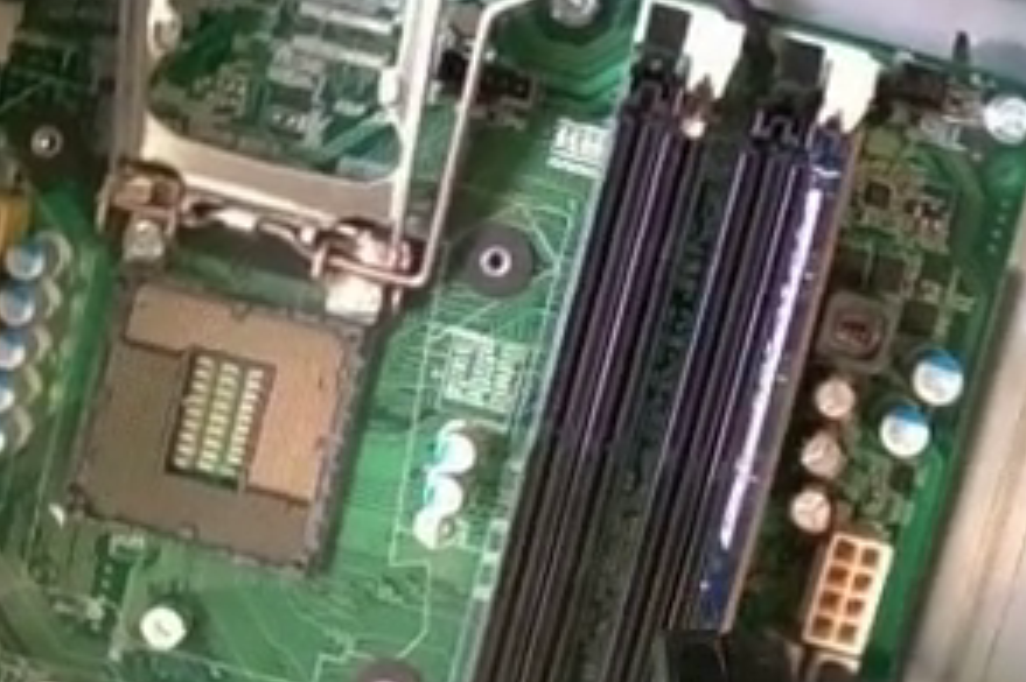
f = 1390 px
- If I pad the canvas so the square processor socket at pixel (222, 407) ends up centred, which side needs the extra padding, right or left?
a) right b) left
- b)
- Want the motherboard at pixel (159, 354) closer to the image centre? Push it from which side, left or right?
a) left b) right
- a)
